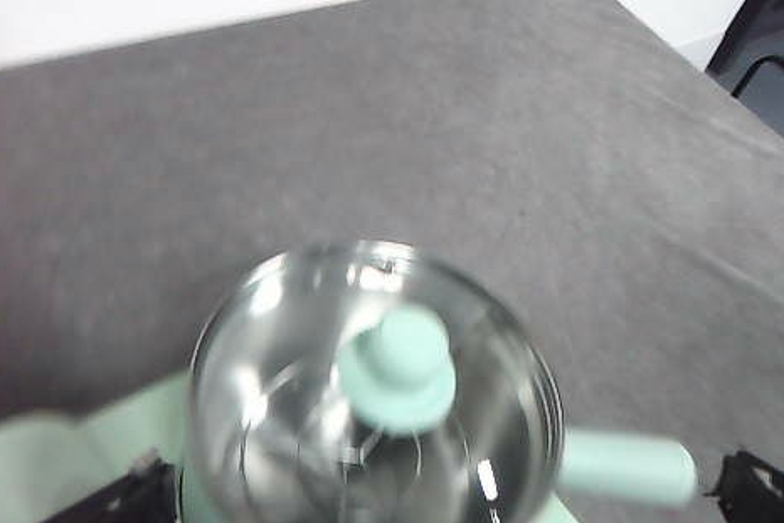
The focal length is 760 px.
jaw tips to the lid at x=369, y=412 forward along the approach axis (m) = 0.153
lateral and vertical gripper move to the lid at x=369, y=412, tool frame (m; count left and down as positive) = (0.032, 0.073)
